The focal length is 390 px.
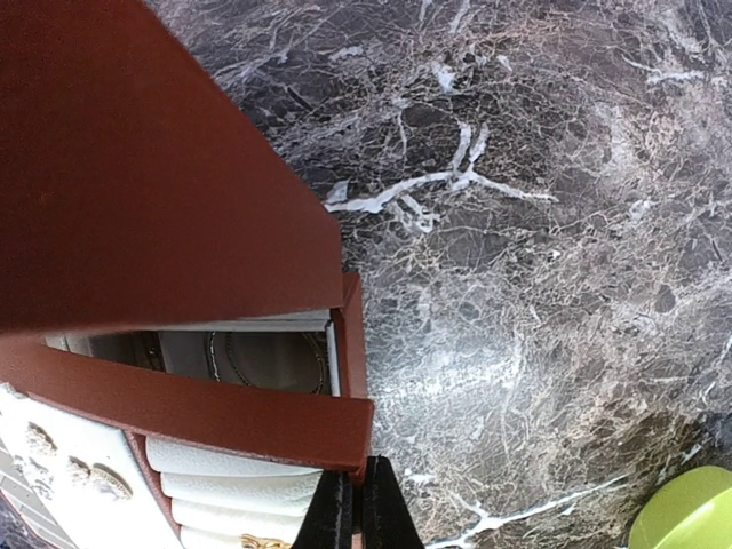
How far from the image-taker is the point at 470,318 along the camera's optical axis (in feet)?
0.610

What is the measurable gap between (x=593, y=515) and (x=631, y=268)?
18.0 cm

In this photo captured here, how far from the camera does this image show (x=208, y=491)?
0.091 metres

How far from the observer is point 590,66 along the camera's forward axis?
0.152 meters

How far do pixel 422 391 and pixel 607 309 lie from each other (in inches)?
4.29

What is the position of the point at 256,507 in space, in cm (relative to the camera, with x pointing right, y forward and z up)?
(-2.7, 9.2, -6.3)

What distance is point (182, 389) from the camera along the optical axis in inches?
3.85

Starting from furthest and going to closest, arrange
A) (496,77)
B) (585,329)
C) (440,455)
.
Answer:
1. (440,455)
2. (585,329)
3. (496,77)

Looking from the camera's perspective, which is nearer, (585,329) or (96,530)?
(96,530)

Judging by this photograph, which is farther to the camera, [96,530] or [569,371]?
[569,371]

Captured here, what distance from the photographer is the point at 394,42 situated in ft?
0.529

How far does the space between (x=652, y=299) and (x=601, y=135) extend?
9.3 cm

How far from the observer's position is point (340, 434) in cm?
8.8

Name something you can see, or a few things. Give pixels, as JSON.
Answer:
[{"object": "thin chain", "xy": [269, 360]}, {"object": "bowl", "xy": [690, 515]}]

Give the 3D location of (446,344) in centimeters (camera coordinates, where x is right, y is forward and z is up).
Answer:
(4.6, 19.0, -3.5)

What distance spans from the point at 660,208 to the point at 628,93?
0.206ft

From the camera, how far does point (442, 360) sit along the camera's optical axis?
0.631ft

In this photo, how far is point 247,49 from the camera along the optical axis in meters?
0.168
